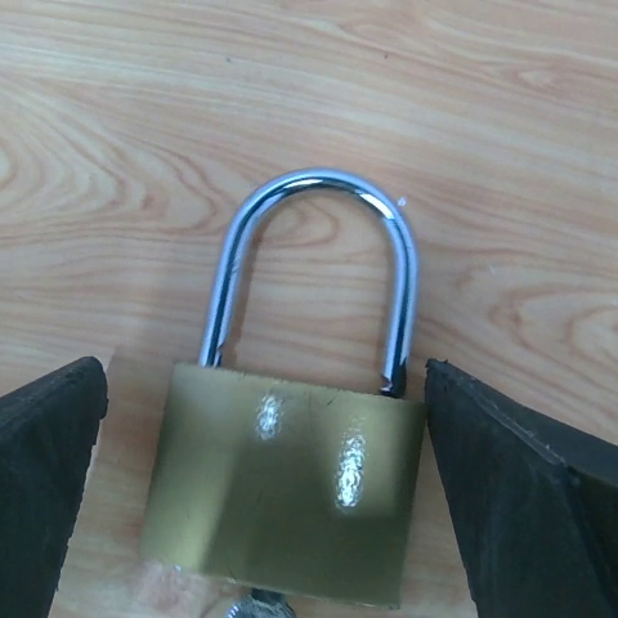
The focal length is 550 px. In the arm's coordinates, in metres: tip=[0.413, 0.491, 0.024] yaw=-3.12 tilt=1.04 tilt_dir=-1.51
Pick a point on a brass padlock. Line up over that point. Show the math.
Brass padlock: at (289, 483)
Going straight down, the gripper lands at: (266, 372)
Gap right in the image ≈ 0.007 m
Gap up in the image ≈ -0.028 m
Image right, in the arm's axes = (cos(yaw), sin(yaw)) = (cos(-3.12), sin(-3.12)) = (-1.000, -0.022)
Image up, in the arm's axes = (-sin(yaw), cos(yaw)) = (0.022, -1.000)
Move = gap right × image right + gap up × image up = 0.007 × (-1.000, -0.022) + (-0.028) × (0.022, -1.000) = (-0.008, 0.028) m
Target = tip + move = (0.413, 0.491) + (-0.008, 0.028) = (0.405, 0.519) m
Distance to move = √((-0.008)² + 0.028²) = 0.029 m
Lined up to begin with (within 0.02 m)? 0.029 ≥ 0.02, so no
